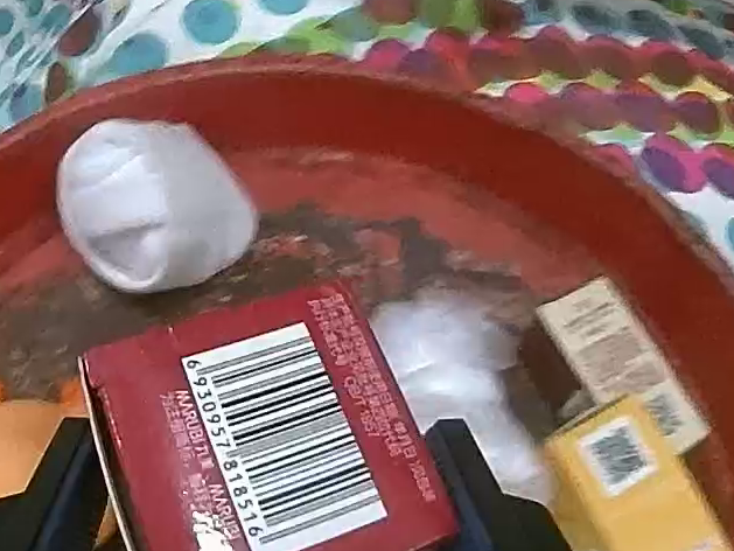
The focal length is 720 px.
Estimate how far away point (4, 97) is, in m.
0.41
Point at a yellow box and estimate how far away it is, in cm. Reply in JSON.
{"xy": [638, 499], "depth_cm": 15.1}
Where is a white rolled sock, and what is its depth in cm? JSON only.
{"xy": [151, 208], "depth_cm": 21.6}
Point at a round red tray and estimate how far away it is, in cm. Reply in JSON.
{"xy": [651, 236], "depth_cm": 22.2}
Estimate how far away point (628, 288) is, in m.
0.24
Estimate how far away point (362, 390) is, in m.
0.11
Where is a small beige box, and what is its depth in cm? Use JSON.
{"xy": [603, 335], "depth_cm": 20.0}
